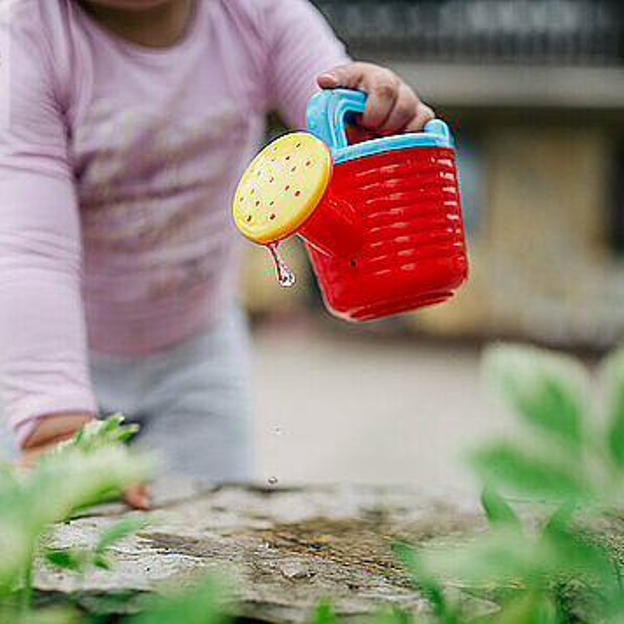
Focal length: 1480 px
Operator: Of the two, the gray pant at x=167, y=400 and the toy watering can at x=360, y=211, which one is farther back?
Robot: The gray pant is farther.
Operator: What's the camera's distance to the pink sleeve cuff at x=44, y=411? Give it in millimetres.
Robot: 1070 millimetres from the camera.
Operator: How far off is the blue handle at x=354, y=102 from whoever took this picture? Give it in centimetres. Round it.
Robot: Around 102 centimetres.
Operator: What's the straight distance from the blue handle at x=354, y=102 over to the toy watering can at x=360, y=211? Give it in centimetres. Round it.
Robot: About 9 centimetres, straight-line.
